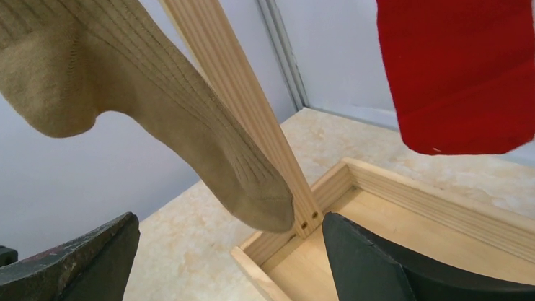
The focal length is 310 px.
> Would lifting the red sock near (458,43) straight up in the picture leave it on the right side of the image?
yes
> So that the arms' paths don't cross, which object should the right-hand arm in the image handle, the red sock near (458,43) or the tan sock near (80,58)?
the red sock
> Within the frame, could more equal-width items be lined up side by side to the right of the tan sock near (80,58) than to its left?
yes
